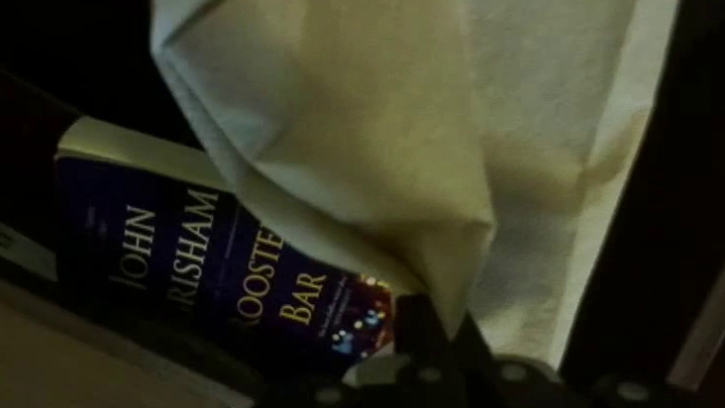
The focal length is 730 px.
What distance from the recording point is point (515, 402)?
0.120m

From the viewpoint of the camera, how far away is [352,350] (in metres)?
0.378

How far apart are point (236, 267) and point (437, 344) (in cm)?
22.4

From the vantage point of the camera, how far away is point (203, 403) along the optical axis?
0.285 m

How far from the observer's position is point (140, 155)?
32.4 cm

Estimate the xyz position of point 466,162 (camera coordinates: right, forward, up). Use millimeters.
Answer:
(21, 148, 8)

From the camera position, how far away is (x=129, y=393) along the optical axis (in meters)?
0.285

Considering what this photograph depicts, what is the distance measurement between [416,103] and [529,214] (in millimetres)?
35

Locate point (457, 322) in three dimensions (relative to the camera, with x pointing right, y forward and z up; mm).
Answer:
(20, 152, -25)

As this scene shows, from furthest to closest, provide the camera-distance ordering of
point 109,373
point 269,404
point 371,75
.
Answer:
point 109,373 → point 371,75 → point 269,404

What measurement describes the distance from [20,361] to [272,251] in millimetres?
123

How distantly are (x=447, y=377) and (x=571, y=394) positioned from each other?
2.1cm

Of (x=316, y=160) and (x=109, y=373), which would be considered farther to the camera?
(x=109, y=373)

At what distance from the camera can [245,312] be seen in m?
0.371

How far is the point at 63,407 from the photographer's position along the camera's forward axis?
0.979 feet

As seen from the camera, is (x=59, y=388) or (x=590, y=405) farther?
(x=59, y=388)

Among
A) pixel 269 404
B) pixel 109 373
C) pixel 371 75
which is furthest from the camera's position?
pixel 109 373

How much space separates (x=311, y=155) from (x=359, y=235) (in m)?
0.021

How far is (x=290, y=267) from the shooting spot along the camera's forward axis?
0.350m

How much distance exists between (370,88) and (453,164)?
0.073 feet

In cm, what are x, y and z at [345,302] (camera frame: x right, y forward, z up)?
(-0.9, 36.1, -4.9)

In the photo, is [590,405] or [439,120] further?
[439,120]

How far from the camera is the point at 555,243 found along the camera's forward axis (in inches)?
6.22
